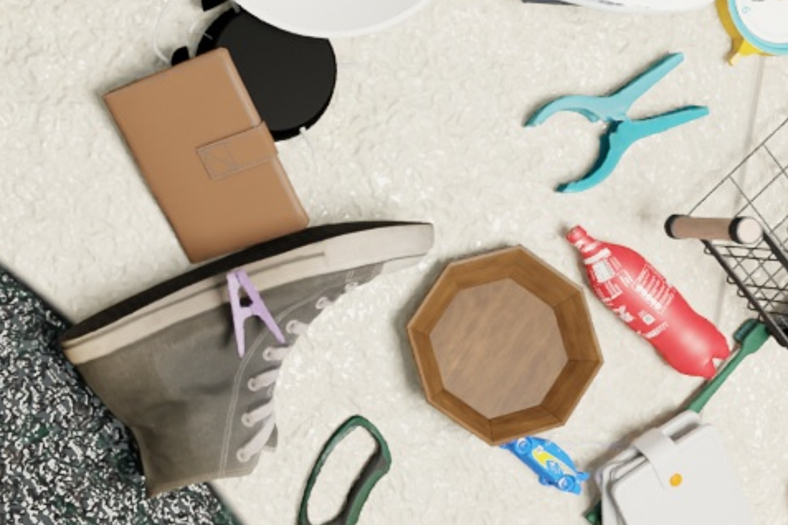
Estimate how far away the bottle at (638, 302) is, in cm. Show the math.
Edge pixels: (568, 228), (717, 371)
Actual size across the line of sight ≈ 14.1 cm
Size in pixels = √((717 − 568)² + (371 − 228)²) = 207 px
Focal length ≈ 1520 px
Depth = focal length × actual size / size in pixels = 1520 × 14.1 / 207 = 103.5 cm
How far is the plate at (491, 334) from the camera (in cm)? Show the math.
Edge pixels: (427, 289), (582, 398)
Actual size across the line of sight ≈ 12.5 cm
Size in pixels = √((582 − 427)² + (398 − 289)²) = 189 px
Depth = focal length × actual size / size in pixels = 1520 × 12.5 / 189 = 100.5 cm
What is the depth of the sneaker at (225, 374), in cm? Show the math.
Edge pixels: (92, 394), (434, 233)
Actual size across the line of sight ≈ 23.4 cm
Size in pixels = √((434 − 92)² + (394 − 233)²) = 378 px
Depth = focal length × actual size / size in pixels = 1520 × 23.4 / 378 = 94.1 cm
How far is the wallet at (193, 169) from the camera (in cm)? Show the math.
Edge pixels: (164, 69), (252, 245)
Actual size across the line of sight ≈ 12.1 cm
Size in pixels = √((252 − 164)² + (245 − 69)²) = 197 px
Depth = focal length × actual size / size in pixels = 1520 × 12.1 / 197 = 93.4 cm
